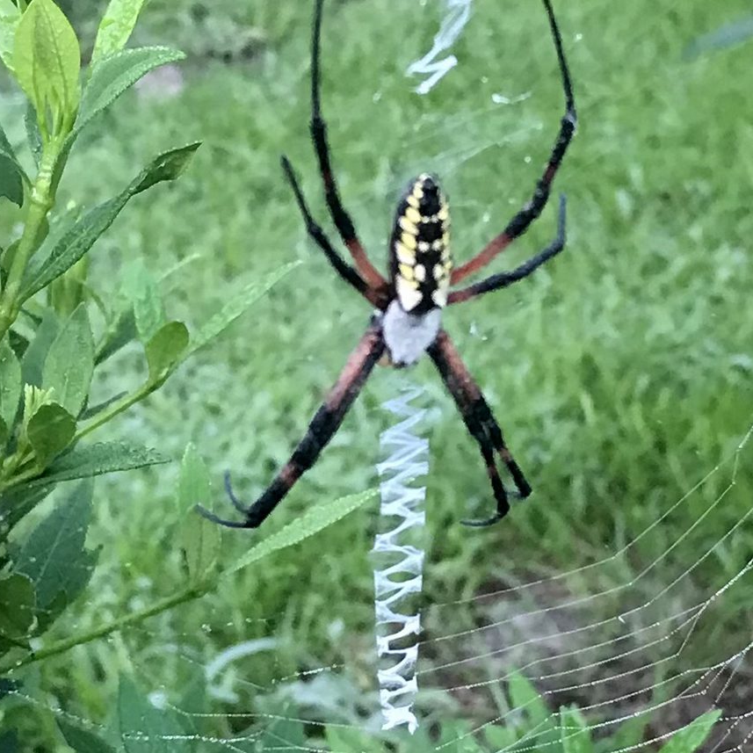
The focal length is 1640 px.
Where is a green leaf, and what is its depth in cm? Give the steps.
Location: (106, 217)
Edge pixels: (22, 298), (197, 141)
Span in pixels = sqrt((197 - 22)^2 + (298 - 141)^2) = 235 px
Physical span ≈ 3.4 cm
Depth = focal length * physical span / span in pixels = 1640 * 3.4 / 235 = 23.7 cm
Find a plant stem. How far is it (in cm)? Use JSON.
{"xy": [17, 275], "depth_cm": 23.9}
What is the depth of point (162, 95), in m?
0.293
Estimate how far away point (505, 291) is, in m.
0.317
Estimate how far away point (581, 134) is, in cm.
30.9
